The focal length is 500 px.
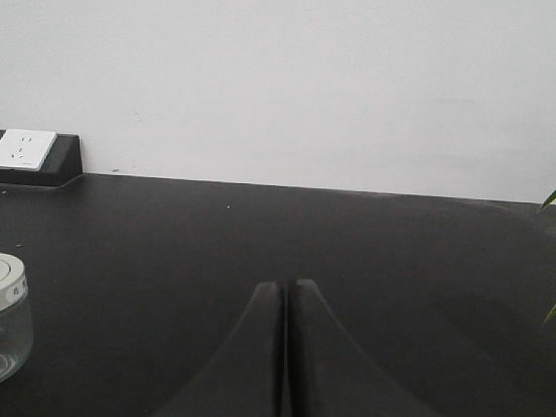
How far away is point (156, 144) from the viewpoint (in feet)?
2.86

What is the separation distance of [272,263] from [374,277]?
0.12m

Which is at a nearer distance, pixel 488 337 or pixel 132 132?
pixel 488 337

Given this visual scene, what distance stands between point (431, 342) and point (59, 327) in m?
0.33

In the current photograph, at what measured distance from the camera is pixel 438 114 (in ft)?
2.69

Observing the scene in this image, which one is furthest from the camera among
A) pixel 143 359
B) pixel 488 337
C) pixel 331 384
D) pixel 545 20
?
pixel 545 20

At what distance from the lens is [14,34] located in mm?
823

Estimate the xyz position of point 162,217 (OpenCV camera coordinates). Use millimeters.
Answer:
(-164, 12, 710)

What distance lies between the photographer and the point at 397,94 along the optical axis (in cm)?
81.2

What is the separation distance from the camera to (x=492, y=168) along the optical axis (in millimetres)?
848

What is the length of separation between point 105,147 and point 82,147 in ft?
0.14

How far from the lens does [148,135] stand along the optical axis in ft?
2.85

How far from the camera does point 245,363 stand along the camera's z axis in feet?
0.28

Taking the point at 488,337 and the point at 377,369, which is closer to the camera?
the point at 377,369

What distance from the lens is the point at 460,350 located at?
0.45 meters

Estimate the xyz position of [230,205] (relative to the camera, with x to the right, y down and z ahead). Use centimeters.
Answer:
(-7.4, -0.4, 76.7)

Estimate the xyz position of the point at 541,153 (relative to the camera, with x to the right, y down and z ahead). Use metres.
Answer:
(0.441, -0.092, 0.835)

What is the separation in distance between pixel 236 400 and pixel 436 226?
70.4cm

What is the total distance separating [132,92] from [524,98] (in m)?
0.65

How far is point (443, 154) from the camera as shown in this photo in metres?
0.84

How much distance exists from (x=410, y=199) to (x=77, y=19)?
0.62 meters

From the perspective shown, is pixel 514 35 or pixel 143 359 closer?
pixel 143 359

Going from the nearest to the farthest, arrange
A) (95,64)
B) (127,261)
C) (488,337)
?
(488,337)
(127,261)
(95,64)
